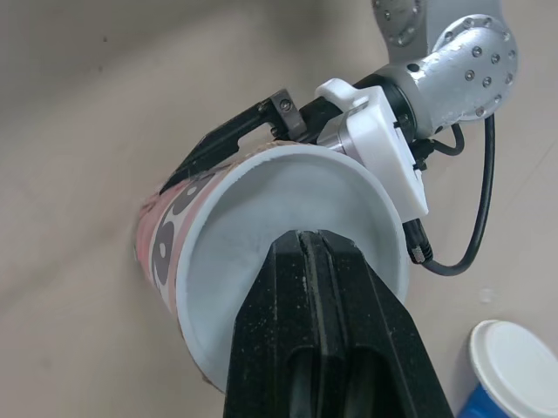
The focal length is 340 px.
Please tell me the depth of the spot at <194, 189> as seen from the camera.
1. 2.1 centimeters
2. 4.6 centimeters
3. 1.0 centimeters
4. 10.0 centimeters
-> 4. 10.0 centimeters
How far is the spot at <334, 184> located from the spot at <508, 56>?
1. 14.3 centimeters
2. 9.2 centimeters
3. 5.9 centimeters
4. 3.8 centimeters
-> 1. 14.3 centimeters
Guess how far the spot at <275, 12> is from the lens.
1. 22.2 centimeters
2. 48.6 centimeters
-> 1. 22.2 centimeters
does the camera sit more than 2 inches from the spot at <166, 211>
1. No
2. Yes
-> 2. Yes
